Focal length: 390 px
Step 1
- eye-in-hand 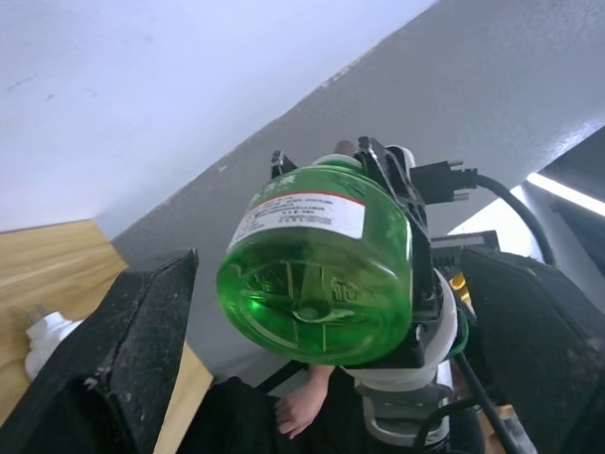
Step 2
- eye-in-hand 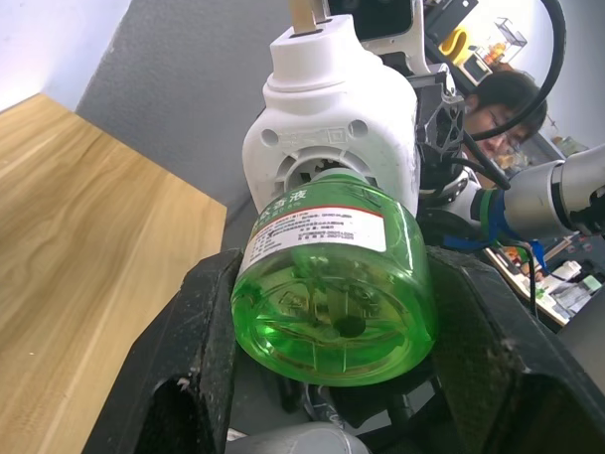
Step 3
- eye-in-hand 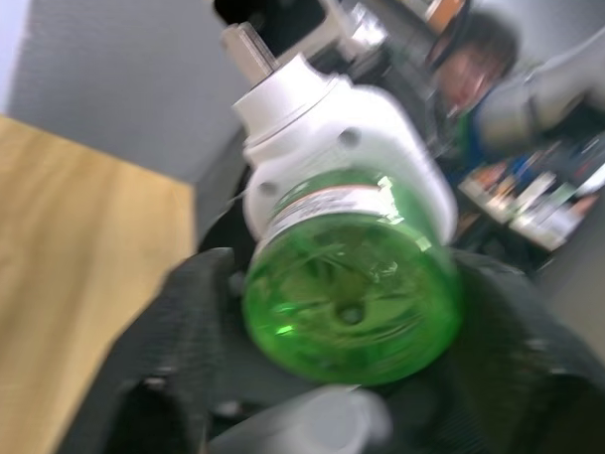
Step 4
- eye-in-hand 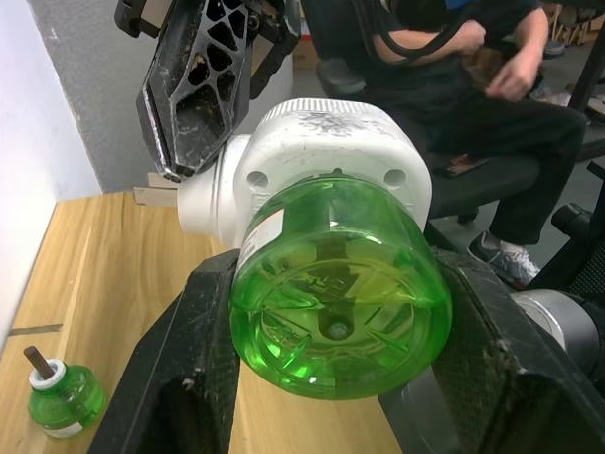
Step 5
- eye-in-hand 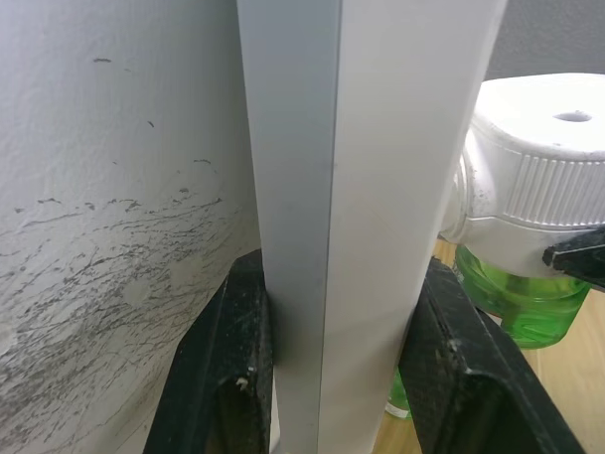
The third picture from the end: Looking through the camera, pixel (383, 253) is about 0.078 meters away.
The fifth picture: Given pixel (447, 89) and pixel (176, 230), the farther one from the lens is pixel (176, 230).
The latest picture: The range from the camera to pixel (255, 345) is 0.061 meters.
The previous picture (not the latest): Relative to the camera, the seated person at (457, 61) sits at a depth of 0.900 meters.
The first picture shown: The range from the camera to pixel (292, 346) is 0.105 meters.
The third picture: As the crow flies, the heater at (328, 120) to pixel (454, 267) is 0.049 meters.
